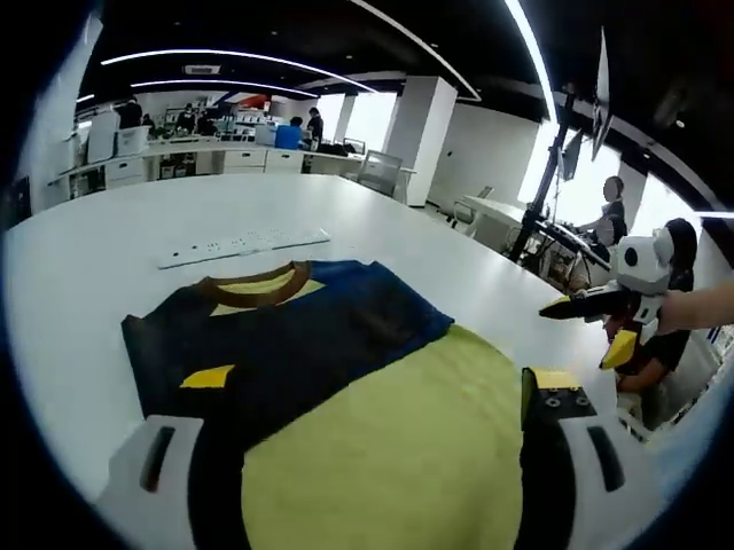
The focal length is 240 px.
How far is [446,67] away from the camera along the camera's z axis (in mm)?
2690

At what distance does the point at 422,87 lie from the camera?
133.32 inches

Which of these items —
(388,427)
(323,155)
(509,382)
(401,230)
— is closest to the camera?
(388,427)

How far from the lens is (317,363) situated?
191 mm

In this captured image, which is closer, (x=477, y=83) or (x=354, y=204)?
(x=354, y=204)

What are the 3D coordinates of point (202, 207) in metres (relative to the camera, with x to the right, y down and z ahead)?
(-0.383, -0.133, 0.412)

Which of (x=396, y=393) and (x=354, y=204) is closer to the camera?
(x=396, y=393)

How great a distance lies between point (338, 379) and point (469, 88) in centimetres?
494.7

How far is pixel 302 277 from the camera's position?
0.295 meters

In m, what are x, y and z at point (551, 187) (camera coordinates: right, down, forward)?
(0.642, -0.305, 0.694)

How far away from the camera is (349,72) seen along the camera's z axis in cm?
398.8

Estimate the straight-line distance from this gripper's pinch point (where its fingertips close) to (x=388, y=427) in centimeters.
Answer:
7.8

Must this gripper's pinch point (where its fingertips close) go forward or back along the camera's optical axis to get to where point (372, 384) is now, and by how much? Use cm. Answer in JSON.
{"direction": "forward", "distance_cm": 6.6}

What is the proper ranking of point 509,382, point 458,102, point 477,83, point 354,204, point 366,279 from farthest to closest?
point 458,102 → point 477,83 → point 354,204 → point 366,279 → point 509,382

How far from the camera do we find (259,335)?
0.197 m

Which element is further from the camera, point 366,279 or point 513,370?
point 366,279

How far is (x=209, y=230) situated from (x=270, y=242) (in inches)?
4.77

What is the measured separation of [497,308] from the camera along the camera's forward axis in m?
0.362

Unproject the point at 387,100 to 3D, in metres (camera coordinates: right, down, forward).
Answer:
(0.204, -4.032, 4.756)

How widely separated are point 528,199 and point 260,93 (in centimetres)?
731.4

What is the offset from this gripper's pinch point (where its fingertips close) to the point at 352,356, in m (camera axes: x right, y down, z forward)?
(-0.021, 0.029, 0.085)

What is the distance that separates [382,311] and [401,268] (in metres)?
0.137

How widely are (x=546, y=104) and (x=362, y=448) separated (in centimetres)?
483.4

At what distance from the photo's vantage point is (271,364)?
17.4cm

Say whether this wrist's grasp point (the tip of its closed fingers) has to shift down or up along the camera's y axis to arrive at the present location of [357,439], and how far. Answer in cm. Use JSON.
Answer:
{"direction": "down", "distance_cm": 7.1}

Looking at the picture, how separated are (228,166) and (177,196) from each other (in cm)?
159.3

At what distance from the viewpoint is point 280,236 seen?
0.386 m
